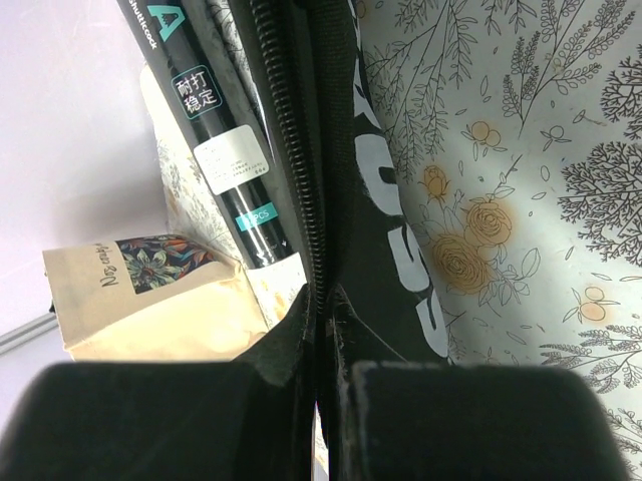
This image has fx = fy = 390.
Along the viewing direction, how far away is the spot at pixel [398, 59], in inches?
8.4 in
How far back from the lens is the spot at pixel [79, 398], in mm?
32 mm
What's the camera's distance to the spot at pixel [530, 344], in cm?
23.5 cm
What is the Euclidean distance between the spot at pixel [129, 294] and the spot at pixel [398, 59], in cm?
51.7 cm
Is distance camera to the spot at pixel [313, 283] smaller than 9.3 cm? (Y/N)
N
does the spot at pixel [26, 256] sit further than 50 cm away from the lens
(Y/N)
Y
